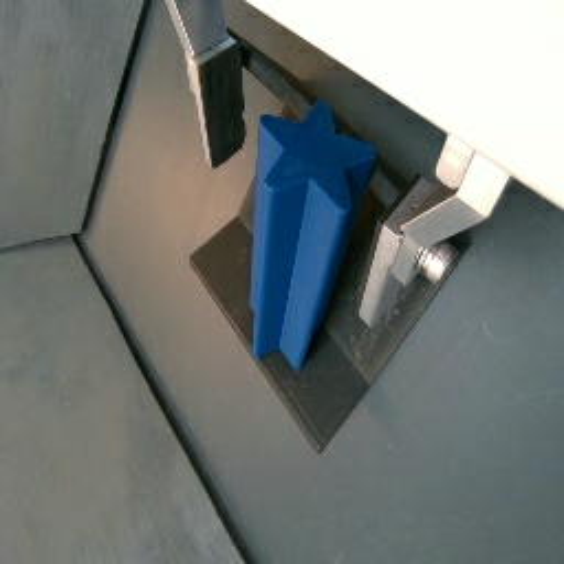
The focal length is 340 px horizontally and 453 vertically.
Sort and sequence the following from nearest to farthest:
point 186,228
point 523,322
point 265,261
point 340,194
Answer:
point 340,194 < point 265,261 < point 523,322 < point 186,228

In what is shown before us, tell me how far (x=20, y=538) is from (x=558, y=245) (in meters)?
0.375

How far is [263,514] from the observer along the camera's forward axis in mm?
253

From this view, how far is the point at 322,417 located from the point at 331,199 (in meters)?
0.106

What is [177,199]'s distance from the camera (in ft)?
0.905

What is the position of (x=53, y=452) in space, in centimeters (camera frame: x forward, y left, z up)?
(28.4, 18.5, -10.7)

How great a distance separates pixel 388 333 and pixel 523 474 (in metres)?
0.078

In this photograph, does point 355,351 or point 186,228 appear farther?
point 186,228

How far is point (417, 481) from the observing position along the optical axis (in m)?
0.190

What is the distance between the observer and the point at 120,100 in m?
0.308

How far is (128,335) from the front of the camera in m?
0.328

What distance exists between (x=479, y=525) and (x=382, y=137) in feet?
0.525

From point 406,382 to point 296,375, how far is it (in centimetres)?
6.1

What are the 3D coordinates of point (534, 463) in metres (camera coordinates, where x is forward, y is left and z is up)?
(0.160, -0.121, -0.064)

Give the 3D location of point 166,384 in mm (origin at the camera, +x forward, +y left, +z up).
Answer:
(302, 96, -68)

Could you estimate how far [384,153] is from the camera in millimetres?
187

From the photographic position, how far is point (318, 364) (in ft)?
0.647

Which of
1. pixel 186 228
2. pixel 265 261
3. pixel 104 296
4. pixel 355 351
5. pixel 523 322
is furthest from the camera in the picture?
pixel 104 296

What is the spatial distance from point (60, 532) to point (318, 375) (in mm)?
228

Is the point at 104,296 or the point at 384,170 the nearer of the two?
the point at 384,170

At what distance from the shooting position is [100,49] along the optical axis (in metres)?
0.281

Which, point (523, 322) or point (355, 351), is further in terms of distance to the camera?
point (355, 351)

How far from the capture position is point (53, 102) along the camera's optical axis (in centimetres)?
29.7
